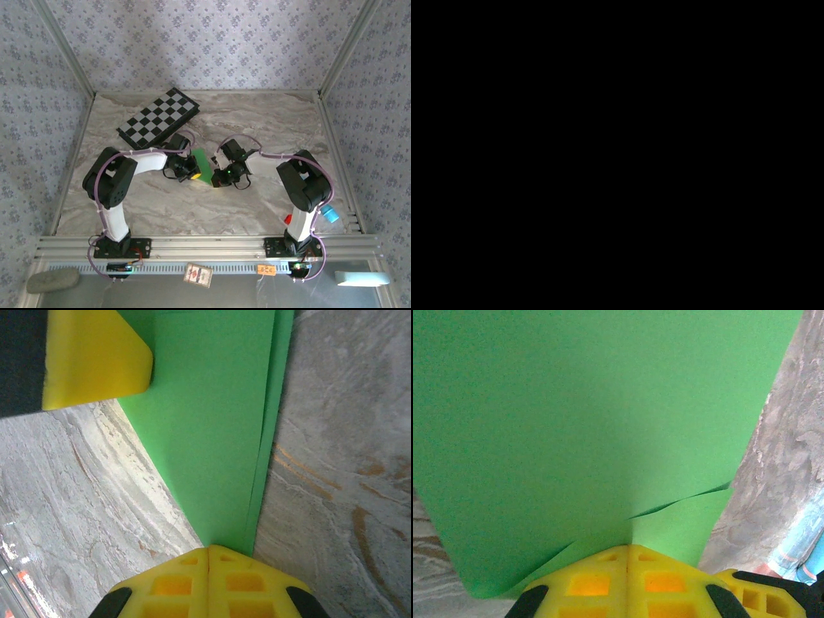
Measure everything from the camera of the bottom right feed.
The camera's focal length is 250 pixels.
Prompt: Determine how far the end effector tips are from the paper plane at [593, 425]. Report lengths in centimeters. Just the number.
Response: 6

